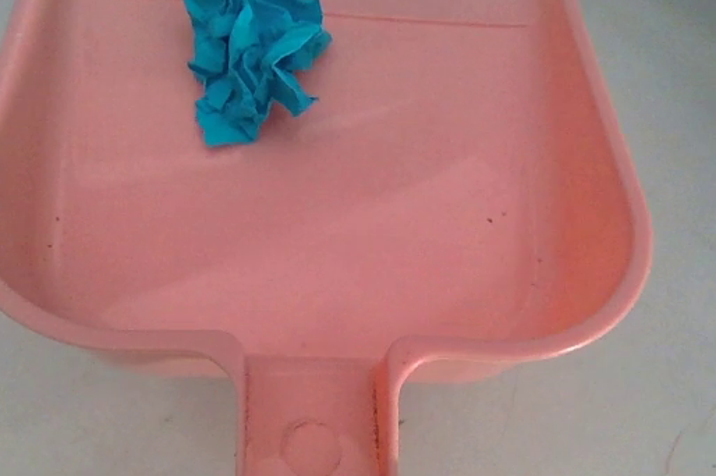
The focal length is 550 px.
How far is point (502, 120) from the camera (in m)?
0.152
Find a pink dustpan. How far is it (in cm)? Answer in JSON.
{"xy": [321, 242], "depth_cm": 14.1}
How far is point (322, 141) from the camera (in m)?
0.149
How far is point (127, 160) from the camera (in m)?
0.143
